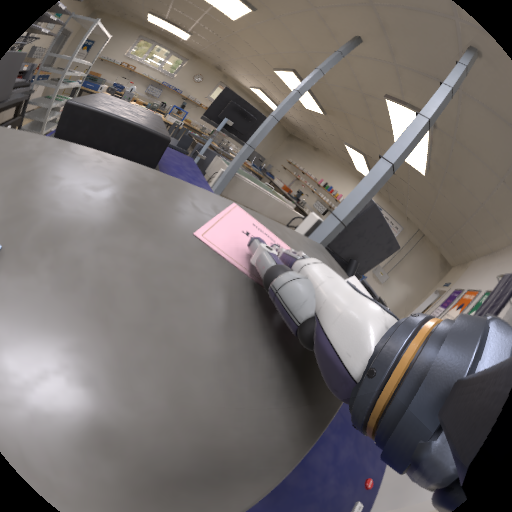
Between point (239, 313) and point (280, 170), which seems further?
point (280, 170)

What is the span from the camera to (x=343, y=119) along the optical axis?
262.1 cm

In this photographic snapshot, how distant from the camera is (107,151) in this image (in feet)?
1.510

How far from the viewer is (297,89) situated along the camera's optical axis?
107.0 cm

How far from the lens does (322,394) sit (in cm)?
10.8

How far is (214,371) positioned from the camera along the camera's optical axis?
0.079 metres

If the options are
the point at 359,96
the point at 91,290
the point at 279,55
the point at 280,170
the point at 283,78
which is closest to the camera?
the point at 91,290

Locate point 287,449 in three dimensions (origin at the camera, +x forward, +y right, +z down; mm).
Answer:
(62, 16, 97)

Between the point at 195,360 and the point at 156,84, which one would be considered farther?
the point at 156,84

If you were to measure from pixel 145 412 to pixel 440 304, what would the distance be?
3530 mm

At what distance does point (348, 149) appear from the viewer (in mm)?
3631

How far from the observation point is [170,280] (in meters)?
0.103

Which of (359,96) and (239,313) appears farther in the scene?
(359,96)

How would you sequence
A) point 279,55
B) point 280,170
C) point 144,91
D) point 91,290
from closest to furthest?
point 91,290
point 279,55
point 144,91
point 280,170

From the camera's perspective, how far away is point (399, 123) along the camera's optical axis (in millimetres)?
1443

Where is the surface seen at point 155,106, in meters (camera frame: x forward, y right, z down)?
(2.682, -1.994, -2.966)

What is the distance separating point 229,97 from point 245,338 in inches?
80.74

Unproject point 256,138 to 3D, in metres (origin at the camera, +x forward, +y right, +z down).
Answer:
(1.289, 0.004, -0.891)

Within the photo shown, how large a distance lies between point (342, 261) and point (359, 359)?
920 millimetres

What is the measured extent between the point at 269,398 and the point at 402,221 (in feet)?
18.352

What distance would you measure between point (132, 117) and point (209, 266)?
73.6 cm

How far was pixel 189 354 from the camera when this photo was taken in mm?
78

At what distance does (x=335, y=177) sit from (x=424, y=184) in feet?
11.857
